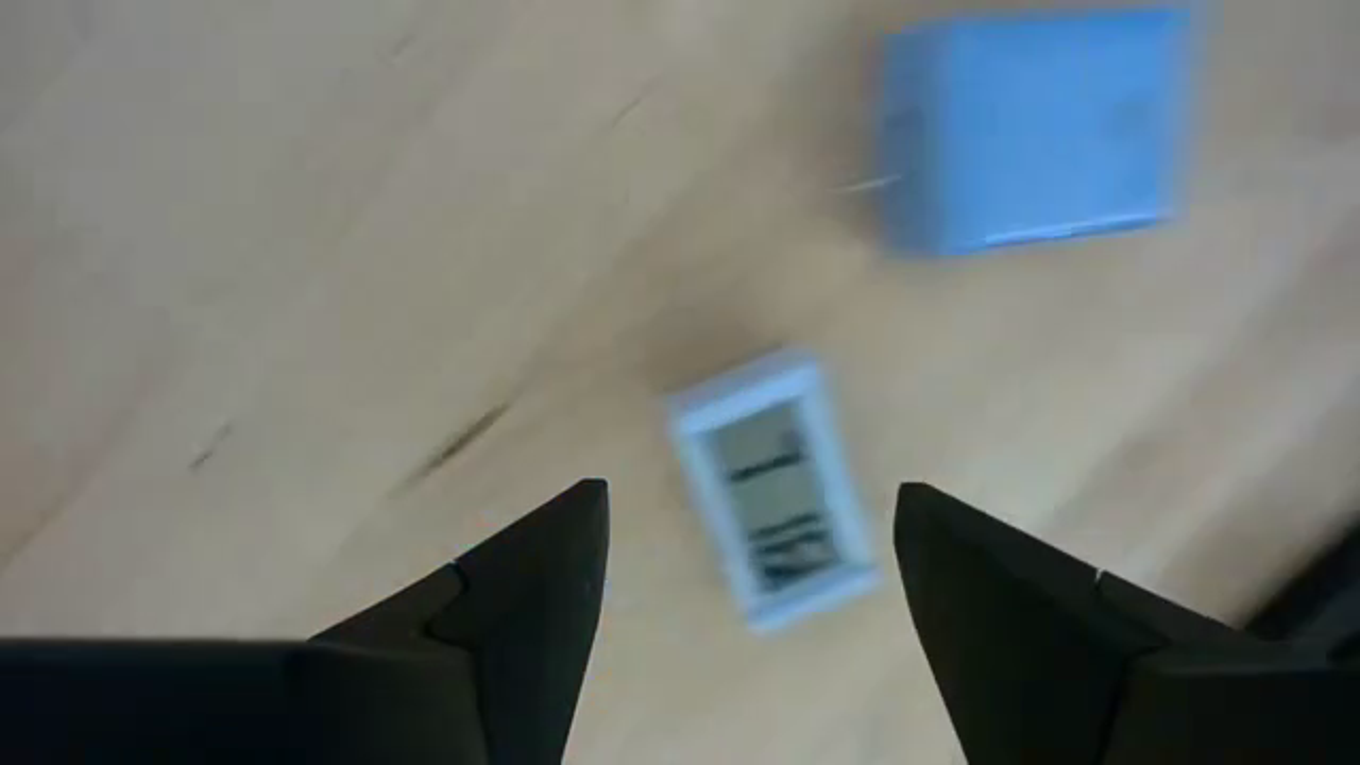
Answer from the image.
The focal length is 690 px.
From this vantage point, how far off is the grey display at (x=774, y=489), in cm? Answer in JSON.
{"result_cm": 15.9}
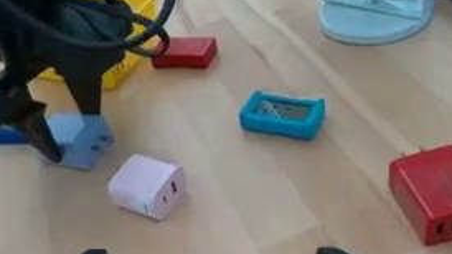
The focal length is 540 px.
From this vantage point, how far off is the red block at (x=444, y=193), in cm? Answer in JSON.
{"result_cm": 32.9}
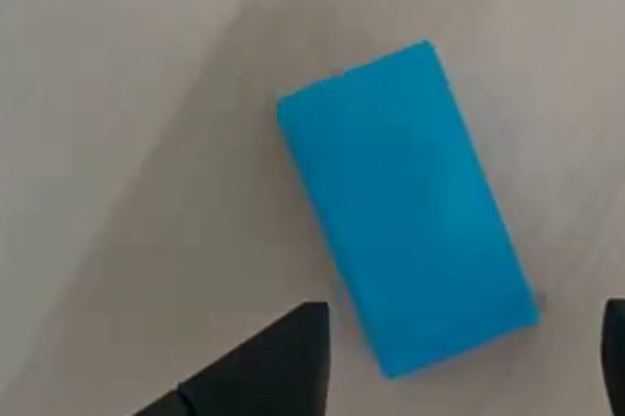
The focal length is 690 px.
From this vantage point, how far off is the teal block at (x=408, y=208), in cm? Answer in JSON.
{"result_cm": 14.0}
